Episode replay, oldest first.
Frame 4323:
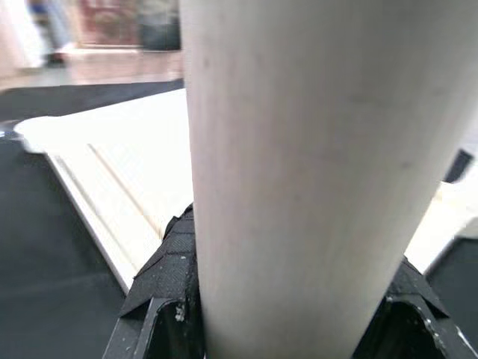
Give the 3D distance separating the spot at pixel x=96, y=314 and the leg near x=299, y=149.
roughly 27.0cm
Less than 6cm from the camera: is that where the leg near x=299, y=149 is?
yes
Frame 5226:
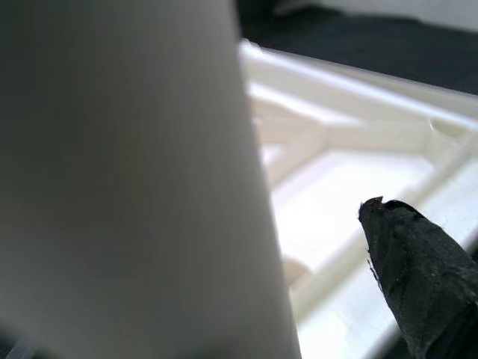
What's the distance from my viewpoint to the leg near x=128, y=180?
roughly 4.3cm
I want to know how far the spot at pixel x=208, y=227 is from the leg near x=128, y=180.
roughly 1.9cm
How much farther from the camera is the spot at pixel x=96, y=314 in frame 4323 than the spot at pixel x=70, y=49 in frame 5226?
21.3cm
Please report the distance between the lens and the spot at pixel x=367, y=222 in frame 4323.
roughly 4.9cm
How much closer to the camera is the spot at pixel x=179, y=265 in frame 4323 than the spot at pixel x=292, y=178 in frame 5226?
24.0cm
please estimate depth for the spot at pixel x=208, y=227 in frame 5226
roughly 5.6cm
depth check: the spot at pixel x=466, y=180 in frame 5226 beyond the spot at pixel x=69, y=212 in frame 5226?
yes
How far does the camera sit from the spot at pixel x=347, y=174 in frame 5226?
roughly 30.3cm
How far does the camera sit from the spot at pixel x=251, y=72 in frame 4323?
roughly 4.1cm
